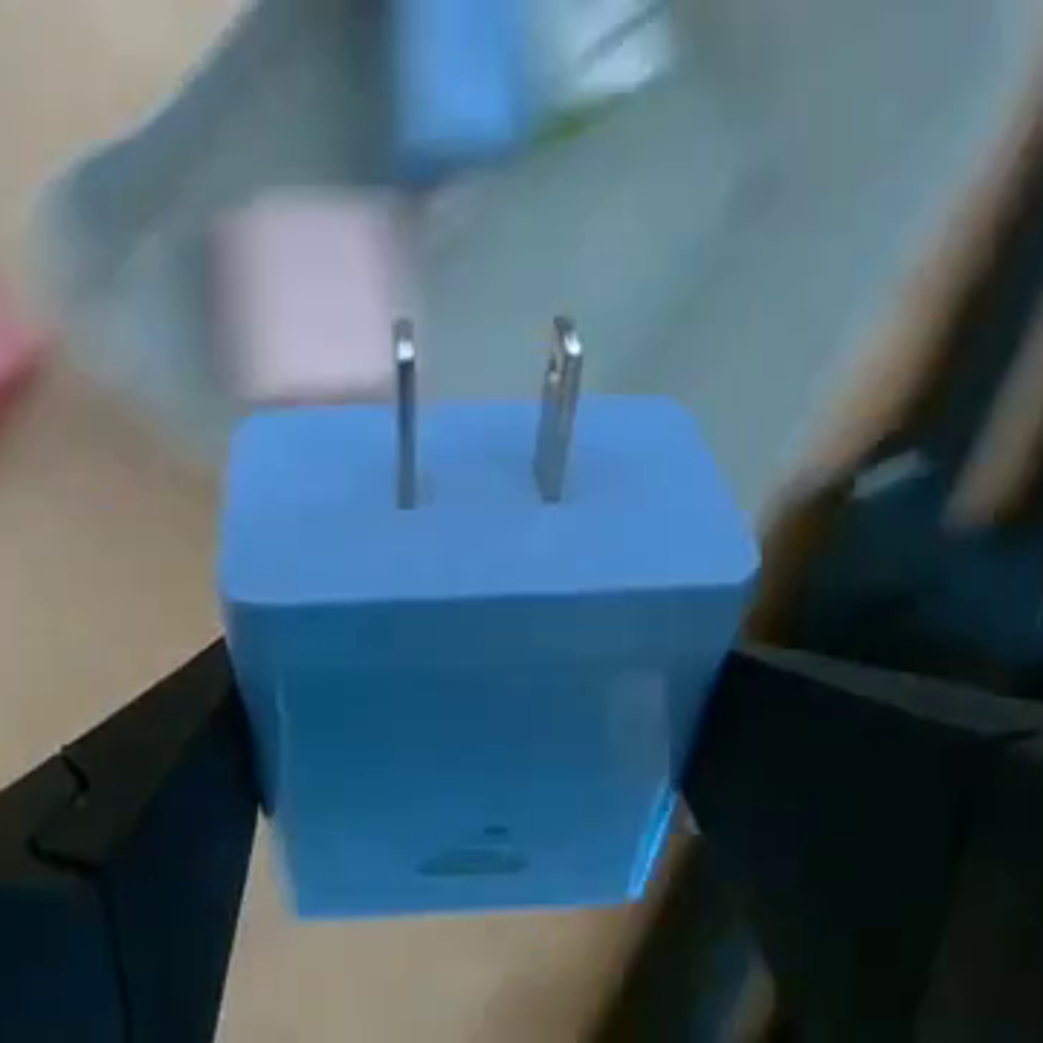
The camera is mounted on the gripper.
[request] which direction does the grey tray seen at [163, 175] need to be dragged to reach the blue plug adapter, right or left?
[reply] right
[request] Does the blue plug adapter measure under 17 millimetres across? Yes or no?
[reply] No.
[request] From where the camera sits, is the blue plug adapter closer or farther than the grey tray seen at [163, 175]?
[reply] closer
